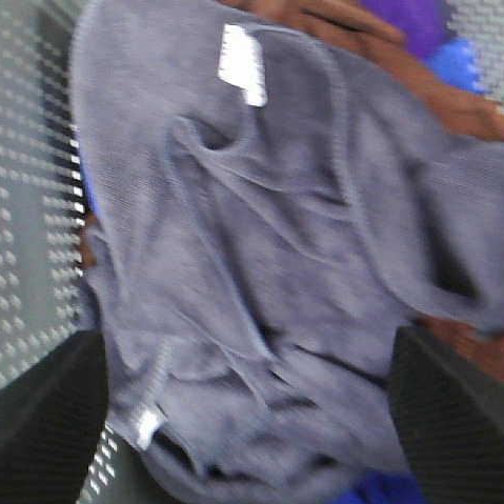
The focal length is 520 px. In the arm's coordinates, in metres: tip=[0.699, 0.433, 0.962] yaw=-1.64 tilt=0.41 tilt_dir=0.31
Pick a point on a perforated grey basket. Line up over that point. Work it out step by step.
Perforated grey basket: at (7, 210)
Spot straight below the gripper: (287, 293)
Offset right in the picture ~ -0.132 m
Offset up in the picture ~ 0.041 m
Picture right, in the arm's axes = (cos(yaw), sin(yaw)) = (cos(-1.64), sin(-1.64)) = (-0.069, -0.998)
Picture up, in the arm's axes = (-sin(yaw), cos(yaw)) = (0.998, -0.069)
Move = offset right * picture right + offset up * picture up = -0.132 * (-0.069, -0.998) + 0.041 * (0.998, -0.069) = (0.050, 0.129) m
New position = tip + move = (0.699, 0.433) + (0.050, 0.129) = (0.749, 0.562) m
Length of the move = sqrt(0.050**2 + 0.129**2) = 0.138 m
Lined up before moving (within 0.02 m)? 0.138 >= 0.02, so no
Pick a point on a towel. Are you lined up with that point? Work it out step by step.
Towel: at (269, 242)
Spot straight below the gripper: (287, 293)
Offset right in the picture ~ -0.010 m
Offset up in the picture ~ 0.027 m
Picture right, in the arm's axes = (cos(yaw), sin(yaw)) = (cos(-1.64), sin(-1.64)) = (-0.069, -0.998)
Picture up, in the arm's axes = (-sin(yaw), cos(yaw)) = (0.998, -0.069)
Move = offset right * picture right + offset up * picture up = -0.010 * (-0.069, -0.998) + 0.027 * (0.998, -0.069) = (0.028, 0.008) m
New position = tip + move = (0.699, 0.433) + (0.028, 0.008) = (0.727, 0.441) m
Length of the move = sqrt(0.028**2 + 0.008**2) = 0.029 m
Lined up (within 0.02 m)? 0.029 >= 0.02, so no
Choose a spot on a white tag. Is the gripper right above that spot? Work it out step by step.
White tag: at (240, 63)
Spot straight below the gripper: (287, 293)
Offset right in the picture ~ -0.021 m
Offset up in the picture ~ 0.110 m
Picture right, in the arm's axes = (cos(yaw), sin(yaw)) = (cos(-1.64), sin(-1.64)) = (-0.069, -0.998)
Picture up, in the arm's axes = (-sin(yaw), cos(yaw)) = (0.998, -0.069)
Move = offset right * picture right + offset up * picture up = -0.021 * (-0.069, -0.998) + 0.110 * (0.998, -0.069) = (0.111, 0.013) m
New position = tip + move = (0.699, 0.433) + (0.111, 0.013) = (0.810, 0.446) m
Length of the move = sqrt(0.111**2 + 0.013**2) = 0.112 m
Lined up (within 0.02 m)? 0.112 >= 0.02, so no
